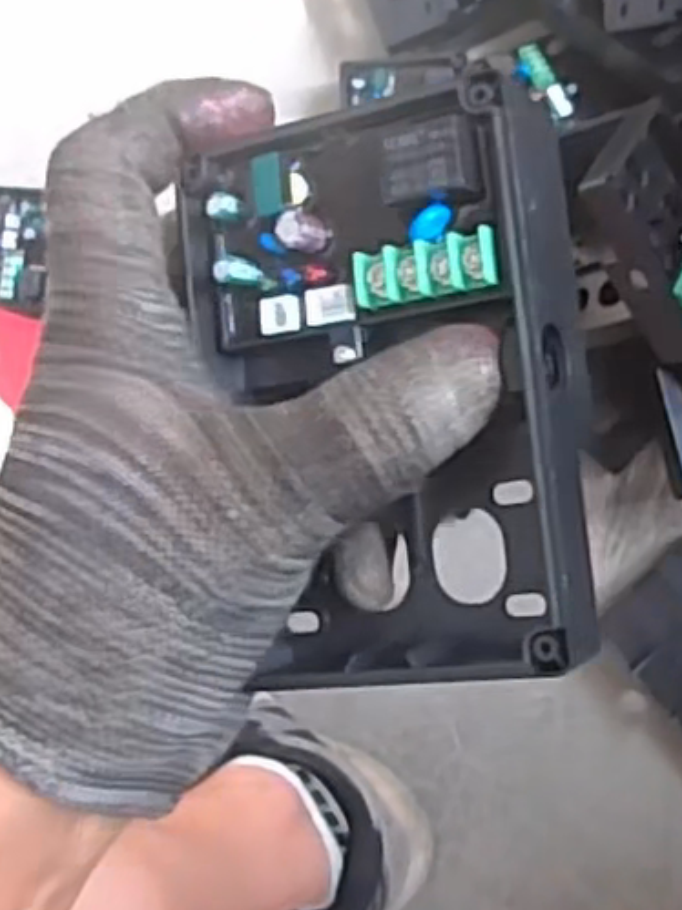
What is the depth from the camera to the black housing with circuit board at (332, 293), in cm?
25.6
